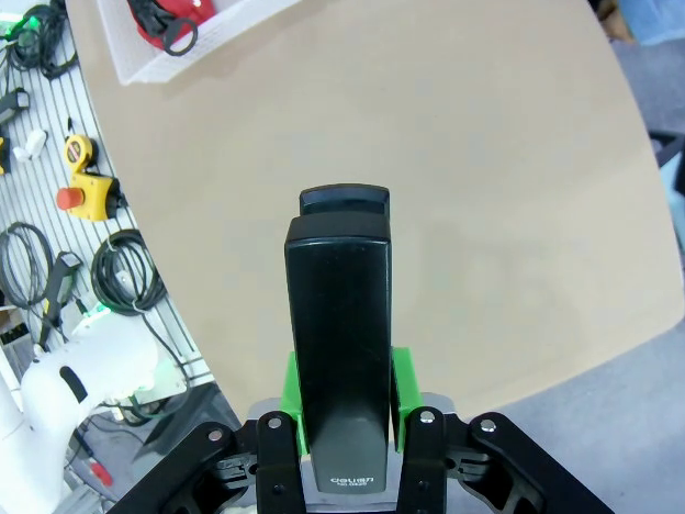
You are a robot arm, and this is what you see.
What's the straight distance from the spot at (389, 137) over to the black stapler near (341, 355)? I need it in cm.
31.4 cm.
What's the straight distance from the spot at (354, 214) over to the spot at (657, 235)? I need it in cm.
42.1 cm.
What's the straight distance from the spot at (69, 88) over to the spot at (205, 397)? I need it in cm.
66.4 cm.
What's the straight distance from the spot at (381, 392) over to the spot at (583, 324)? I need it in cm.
37.5 cm.
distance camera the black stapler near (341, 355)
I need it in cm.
11.3 cm.
